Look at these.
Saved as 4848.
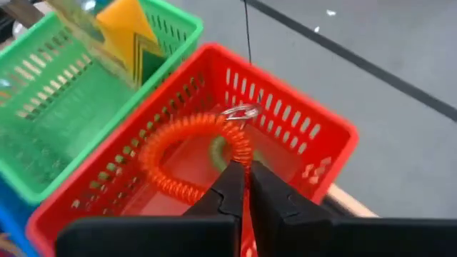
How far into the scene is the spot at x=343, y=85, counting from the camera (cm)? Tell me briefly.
It's roughly 128.1 centimetres from the lens.
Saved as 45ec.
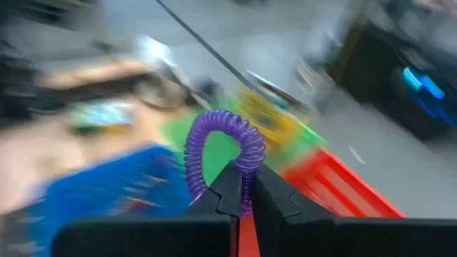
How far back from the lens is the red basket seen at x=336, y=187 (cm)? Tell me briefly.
Roughly 25.4 centimetres from the viewpoint.
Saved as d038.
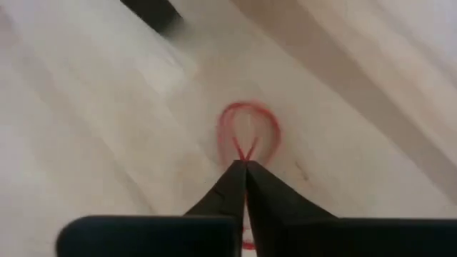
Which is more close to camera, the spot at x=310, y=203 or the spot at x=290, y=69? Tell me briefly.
It looks like the spot at x=310, y=203 is nearer.
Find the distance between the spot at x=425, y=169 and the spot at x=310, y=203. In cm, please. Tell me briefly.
8.7 centimetres
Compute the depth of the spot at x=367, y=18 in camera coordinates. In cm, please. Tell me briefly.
Estimated at 11.6 centimetres.
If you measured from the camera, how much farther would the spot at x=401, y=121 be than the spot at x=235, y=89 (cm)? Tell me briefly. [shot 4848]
That's about 100.3 centimetres.
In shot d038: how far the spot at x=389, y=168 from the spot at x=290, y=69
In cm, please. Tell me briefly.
About 7.1 centimetres apart.
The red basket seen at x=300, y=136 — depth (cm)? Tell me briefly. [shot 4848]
About 15.8 centimetres.
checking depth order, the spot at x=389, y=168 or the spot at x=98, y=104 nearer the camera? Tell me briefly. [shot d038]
The spot at x=389, y=168, it seems.
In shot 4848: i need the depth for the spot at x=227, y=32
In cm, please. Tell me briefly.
I'd say 149.4 centimetres.
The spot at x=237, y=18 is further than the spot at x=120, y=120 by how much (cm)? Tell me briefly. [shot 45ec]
Looks like 296.2 centimetres.
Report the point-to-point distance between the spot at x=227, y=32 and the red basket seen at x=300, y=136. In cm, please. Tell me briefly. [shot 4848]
~148.2 centimetres
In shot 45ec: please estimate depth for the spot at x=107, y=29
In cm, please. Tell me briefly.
Looks like 273.8 centimetres.
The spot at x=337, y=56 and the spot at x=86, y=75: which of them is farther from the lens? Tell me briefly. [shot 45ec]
Farther: the spot at x=337, y=56
